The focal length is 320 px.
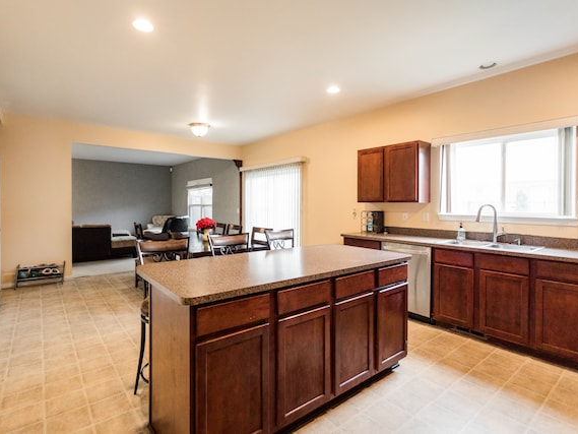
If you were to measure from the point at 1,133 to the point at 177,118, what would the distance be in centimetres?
260

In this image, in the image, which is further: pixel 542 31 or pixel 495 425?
pixel 542 31

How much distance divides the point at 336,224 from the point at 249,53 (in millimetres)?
2912

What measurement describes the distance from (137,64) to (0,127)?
10.6ft

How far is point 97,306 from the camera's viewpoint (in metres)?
3.91

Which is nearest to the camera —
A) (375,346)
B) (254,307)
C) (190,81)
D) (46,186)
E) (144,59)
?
(254,307)

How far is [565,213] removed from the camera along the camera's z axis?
306 cm

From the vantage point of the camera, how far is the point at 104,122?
5093 mm

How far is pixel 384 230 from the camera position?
4.44 m

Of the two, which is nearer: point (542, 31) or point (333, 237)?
point (542, 31)

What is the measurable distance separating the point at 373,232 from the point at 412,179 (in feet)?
3.03

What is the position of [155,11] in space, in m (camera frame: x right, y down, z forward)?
(-0.95, -1.46, 2.25)

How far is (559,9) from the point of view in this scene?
2.33 m

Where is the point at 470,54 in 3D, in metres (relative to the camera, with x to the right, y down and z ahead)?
(1.63, -1.46, 2.97)

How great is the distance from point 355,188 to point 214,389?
149 inches

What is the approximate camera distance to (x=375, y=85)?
369 centimetres

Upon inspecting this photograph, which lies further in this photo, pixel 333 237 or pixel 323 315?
pixel 333 237

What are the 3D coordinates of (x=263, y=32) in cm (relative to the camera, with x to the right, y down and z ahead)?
(-21, -147, 255)

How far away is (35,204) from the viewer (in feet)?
15.9

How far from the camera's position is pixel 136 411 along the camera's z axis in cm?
195

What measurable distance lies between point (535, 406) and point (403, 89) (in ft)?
10.5

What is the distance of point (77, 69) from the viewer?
317 centimetres

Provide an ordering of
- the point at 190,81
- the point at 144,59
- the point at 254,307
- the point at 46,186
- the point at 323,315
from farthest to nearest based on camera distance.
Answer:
the point at 46,186 → the point at 190,81 → the point at 144,59 → the point at 323,315 → the point at 254,307
